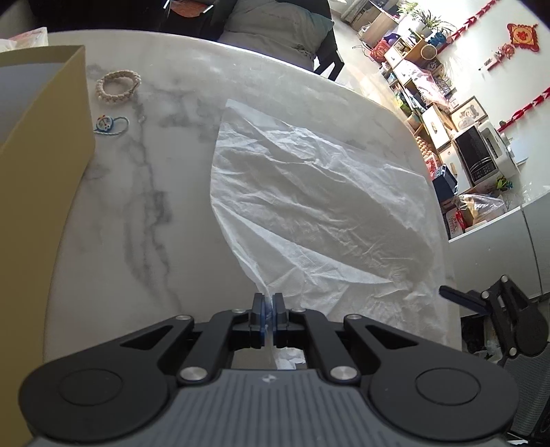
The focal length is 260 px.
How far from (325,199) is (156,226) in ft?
0.638

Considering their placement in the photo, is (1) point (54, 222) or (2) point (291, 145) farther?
(2) point (291, 145)

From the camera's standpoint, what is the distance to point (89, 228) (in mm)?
195

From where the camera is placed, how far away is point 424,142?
226.0 cm

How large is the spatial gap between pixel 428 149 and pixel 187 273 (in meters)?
2.795

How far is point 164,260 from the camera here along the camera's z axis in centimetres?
21.4

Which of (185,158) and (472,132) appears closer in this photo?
(185,158)

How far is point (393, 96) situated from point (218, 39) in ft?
9.290

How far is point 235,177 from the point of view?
264 mm

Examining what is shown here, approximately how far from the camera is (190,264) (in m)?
0.222

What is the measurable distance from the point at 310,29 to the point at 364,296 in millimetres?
1047

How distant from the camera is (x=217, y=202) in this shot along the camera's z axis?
0.248m

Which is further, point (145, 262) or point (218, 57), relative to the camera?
point (218, 57)

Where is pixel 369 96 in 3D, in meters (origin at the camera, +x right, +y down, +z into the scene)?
(1.093, -1.517, 2.350)

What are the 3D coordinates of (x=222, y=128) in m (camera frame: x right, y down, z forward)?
(-0.055, -0.129, 0.286)

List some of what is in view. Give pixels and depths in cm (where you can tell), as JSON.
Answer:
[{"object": "crumpled white plastic shopping bag", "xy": [309, 206], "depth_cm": 28.8}, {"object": "marble table", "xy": [138, 213], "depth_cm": 21.9}, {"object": "braided bracelet", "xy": [117, 86]}, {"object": "cord", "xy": [110, 124]}]

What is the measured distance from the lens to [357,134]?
40.5 centimetres

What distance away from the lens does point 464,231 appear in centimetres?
161.2
